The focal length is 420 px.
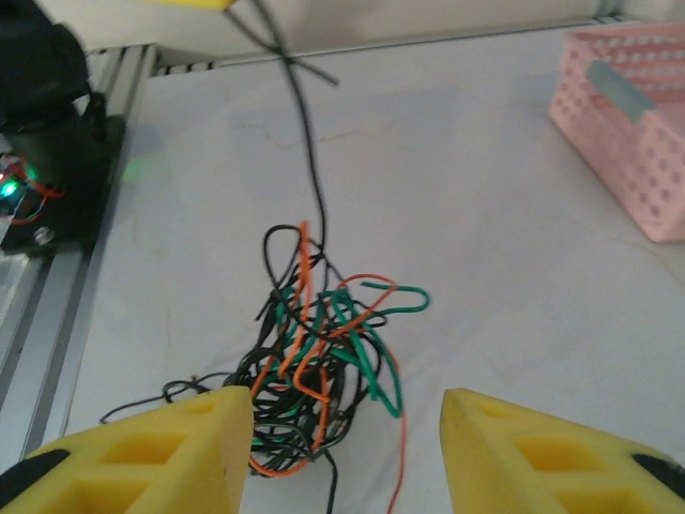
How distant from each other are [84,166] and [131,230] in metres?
0.08

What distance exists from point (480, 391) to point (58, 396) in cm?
25.2

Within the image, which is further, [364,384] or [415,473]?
[364,384]

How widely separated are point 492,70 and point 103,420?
53.8 centimetres

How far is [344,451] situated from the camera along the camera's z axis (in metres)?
0.23

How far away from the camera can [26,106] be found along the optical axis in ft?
0.99

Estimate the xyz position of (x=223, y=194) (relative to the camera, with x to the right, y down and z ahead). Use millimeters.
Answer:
(-104, -56, 374)

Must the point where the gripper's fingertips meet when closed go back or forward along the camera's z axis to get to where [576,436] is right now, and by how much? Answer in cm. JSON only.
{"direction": "back", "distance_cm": 2.4}

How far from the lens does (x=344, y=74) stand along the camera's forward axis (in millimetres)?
523

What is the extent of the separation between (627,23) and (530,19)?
0.14 m

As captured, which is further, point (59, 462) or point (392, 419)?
point (392, 419)

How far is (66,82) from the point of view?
316 millimetres

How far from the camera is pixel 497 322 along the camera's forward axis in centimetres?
27.6

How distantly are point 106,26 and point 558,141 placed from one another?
60.3 centimetres

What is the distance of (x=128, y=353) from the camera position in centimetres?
27.0

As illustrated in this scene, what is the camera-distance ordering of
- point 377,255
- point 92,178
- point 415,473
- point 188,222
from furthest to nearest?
point 92,178 > point 188,222 > point 377,255 > point 415,473

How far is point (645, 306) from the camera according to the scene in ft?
0.92

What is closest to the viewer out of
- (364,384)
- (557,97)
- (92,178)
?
(364,384)

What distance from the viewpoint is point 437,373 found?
25.4 cm

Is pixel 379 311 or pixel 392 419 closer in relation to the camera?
pixel 392 419

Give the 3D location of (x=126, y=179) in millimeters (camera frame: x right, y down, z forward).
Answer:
(-201, -73, 393)

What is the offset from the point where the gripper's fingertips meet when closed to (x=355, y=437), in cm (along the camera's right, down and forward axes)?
(0.7, 6.5, 13.6)

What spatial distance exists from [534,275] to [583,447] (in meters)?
0.26

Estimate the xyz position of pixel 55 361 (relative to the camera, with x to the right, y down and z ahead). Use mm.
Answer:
(-183, 67, 267)

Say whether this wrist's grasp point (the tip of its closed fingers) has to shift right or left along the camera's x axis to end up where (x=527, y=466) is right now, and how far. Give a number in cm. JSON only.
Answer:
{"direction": "right", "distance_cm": 2.6}

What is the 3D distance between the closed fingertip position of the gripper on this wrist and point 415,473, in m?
0.15

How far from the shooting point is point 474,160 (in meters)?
0.40
